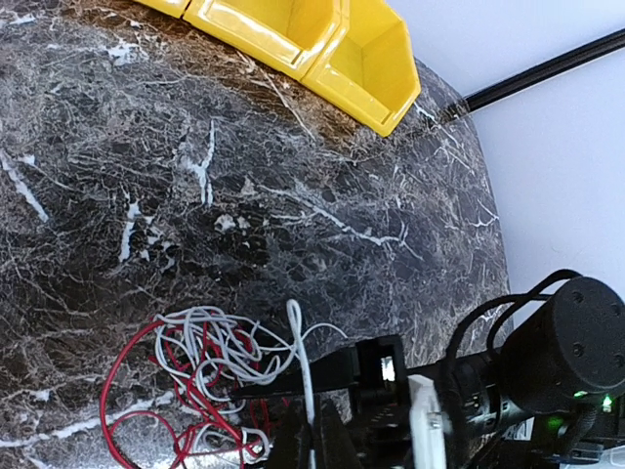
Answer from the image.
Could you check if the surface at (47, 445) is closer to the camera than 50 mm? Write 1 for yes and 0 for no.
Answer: 0
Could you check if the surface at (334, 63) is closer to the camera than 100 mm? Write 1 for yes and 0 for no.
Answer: 0
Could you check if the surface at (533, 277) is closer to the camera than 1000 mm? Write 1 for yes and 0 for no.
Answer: 1
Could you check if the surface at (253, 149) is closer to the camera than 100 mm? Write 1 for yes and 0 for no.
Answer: 0
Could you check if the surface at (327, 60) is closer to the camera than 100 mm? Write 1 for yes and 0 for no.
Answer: 0
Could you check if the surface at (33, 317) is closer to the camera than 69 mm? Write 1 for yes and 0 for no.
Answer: 0
